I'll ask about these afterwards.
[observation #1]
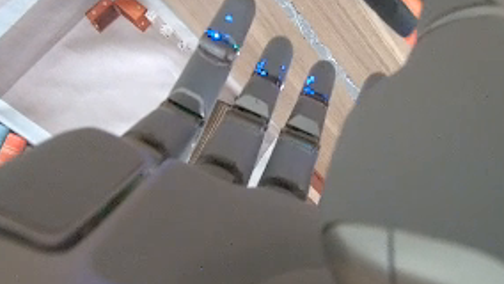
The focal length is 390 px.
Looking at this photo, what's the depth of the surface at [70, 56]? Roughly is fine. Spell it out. forty-six centimetres
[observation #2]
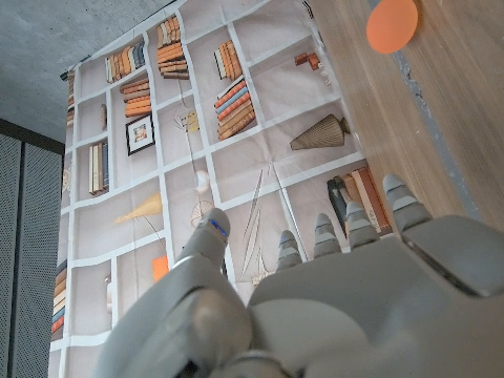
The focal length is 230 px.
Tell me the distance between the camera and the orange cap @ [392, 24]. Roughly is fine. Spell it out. twenty centimetres
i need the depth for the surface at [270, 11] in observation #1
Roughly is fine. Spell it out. thirty-one centimetres
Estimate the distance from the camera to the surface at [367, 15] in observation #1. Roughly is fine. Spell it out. twenty-three centimetres
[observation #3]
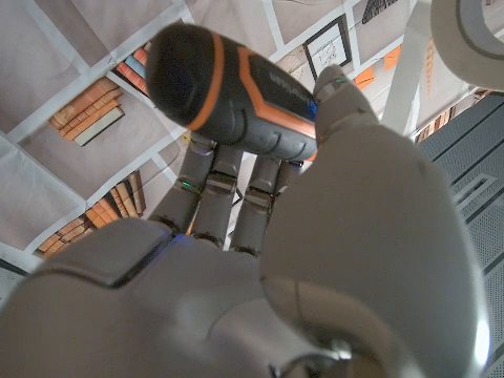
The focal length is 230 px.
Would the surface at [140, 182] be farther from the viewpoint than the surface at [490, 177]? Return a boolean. false
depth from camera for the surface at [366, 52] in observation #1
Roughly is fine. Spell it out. twenty-seven centimetres
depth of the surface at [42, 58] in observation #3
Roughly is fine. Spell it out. thirty-six centimetres
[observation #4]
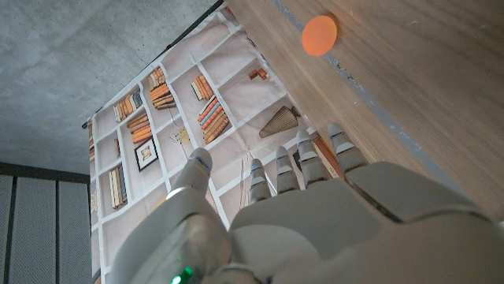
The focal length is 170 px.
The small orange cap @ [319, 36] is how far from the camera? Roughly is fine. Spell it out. twenty-three centimetres
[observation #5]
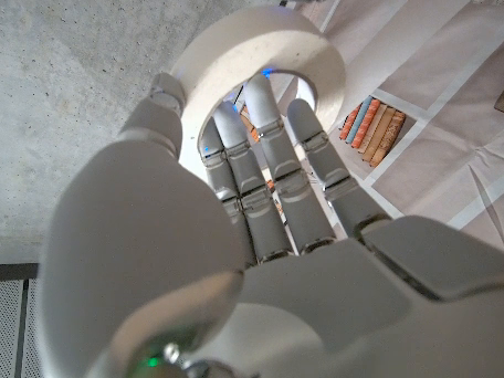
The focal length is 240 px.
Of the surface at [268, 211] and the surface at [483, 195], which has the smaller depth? the surface at [268, 211]
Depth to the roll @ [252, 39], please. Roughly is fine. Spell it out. eleven centimetres
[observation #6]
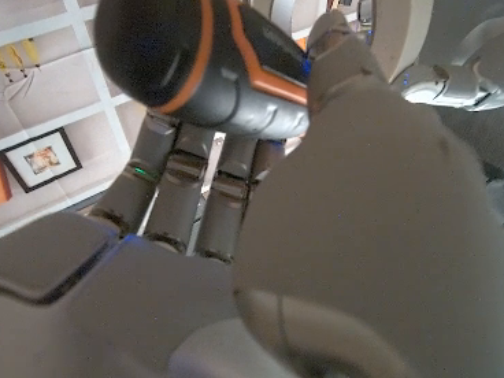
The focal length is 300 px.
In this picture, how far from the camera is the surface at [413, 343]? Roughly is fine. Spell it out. four centimetres
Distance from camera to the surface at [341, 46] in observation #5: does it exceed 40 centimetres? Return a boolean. true
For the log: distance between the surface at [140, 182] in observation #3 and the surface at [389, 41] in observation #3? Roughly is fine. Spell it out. sixty-eight centimetres
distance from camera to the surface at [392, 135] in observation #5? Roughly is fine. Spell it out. fifty-one centimetres
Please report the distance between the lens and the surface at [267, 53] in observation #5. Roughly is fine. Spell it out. twelve centimetres
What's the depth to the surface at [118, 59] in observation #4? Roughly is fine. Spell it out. eighty-seven centimetres
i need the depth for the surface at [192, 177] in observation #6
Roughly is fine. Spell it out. thirteen centimetres
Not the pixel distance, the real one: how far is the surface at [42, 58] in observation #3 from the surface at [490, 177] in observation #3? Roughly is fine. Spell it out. two hundred seventy-one centimetres
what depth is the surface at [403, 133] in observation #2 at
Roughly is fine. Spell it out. twenty-eight centimetres
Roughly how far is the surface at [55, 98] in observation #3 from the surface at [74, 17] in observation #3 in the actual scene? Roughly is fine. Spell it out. twelve centimetres
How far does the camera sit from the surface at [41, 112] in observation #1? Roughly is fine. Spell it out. forty-six centimetres
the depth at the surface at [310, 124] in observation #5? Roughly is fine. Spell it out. thirteen centimetres
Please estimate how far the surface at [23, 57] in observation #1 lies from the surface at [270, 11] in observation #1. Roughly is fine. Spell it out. twenty-nine centimetres
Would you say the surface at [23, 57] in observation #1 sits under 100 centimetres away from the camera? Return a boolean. true
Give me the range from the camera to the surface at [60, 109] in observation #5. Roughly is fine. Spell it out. seventy-nine centimetres
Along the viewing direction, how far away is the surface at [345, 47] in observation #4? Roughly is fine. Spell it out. twenty-two centimetres
